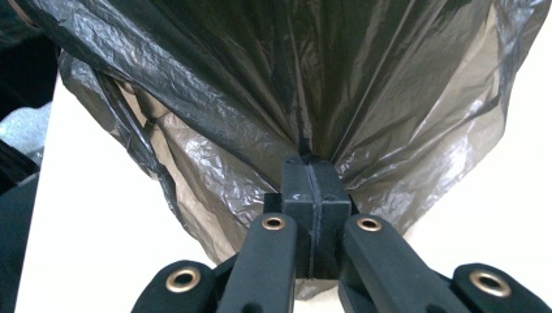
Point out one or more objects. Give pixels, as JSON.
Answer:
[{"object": "film", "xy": [339, 84]}]

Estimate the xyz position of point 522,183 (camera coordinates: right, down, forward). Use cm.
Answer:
(14.8, 1.6, 16.8)

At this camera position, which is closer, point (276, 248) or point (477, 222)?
point (276, 248)

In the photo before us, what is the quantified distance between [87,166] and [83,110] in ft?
0.297

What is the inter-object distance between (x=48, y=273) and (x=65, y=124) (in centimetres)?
16.3

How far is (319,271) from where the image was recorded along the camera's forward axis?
83 millimetres

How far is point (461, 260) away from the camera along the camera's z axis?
14.8 centimetres

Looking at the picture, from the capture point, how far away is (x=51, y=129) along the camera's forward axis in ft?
0.930

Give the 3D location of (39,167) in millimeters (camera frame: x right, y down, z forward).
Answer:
(-1057, 50, 1257)

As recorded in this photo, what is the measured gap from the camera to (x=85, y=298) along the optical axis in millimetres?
168

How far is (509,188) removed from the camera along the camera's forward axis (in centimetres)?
16.7

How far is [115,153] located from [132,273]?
0.116 m

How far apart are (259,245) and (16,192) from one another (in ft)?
1.377

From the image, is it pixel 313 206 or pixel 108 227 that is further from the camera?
pixel 108 227

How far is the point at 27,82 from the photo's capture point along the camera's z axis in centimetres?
114.2

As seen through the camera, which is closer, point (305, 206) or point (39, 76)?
point (305, 206)

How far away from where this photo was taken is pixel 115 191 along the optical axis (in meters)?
0.217

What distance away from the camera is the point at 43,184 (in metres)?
0.235
